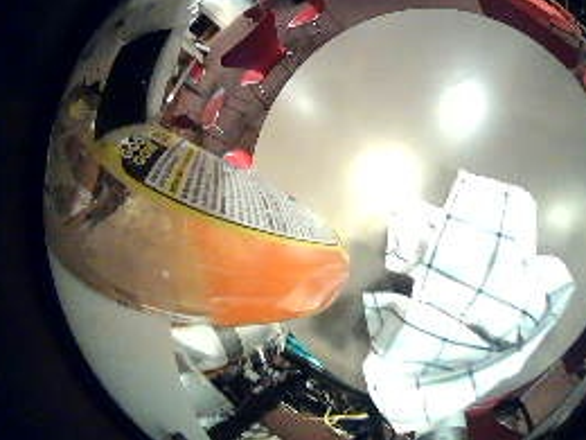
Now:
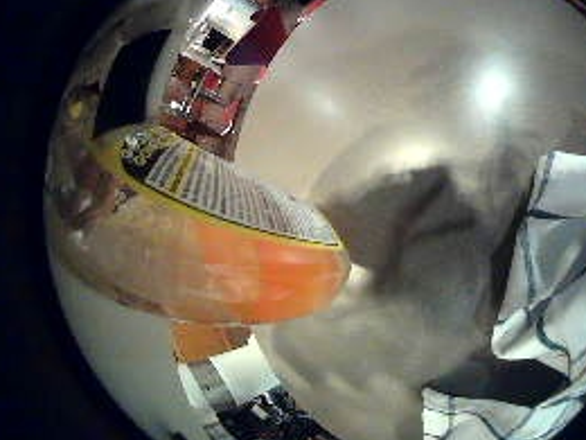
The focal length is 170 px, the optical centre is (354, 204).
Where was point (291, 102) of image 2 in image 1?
[298, 144]
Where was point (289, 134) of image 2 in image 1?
[298, 166]
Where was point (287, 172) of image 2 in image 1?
[297, 188]
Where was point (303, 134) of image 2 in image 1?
[307, 168]
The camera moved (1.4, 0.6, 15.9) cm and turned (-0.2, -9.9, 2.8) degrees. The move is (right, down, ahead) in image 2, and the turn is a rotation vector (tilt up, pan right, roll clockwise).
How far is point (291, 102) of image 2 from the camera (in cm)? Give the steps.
Match in image 1: (298, 144)
Lens distortion: too large to triangulate
Depth ≈ 17.9 cm
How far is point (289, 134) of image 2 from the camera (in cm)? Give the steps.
Match in image 1: (298, 166)
Lens distortion: too large to triangulate
Depth ≈ 16.8 cm
